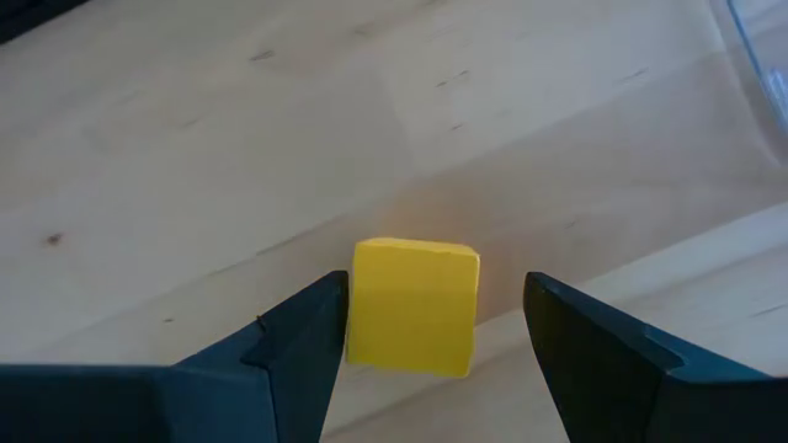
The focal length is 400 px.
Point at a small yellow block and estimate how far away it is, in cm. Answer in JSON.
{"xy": [413, 304], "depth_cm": 10.1}
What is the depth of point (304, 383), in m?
0.07
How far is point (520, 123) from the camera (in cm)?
12.9
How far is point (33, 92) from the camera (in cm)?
13.7
